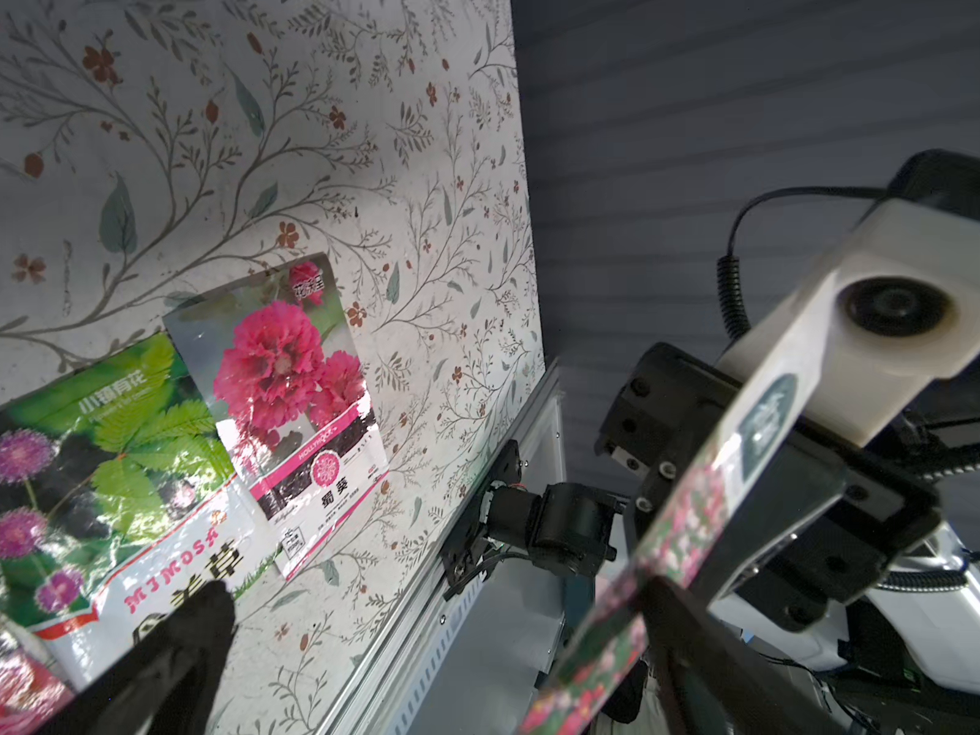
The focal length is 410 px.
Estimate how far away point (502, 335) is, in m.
0.54
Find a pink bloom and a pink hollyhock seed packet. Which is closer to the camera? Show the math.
Pink bloom: at (20, 452), depth ≈ 16.2 cm
Pink hollyhock seed packet: at (261, 338), depth ≈ 24.3 cm
Comparison: 16.2 < 24.3
Closer to the camera: pink bloom
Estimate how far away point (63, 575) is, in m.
0.17
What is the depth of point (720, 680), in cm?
6.9
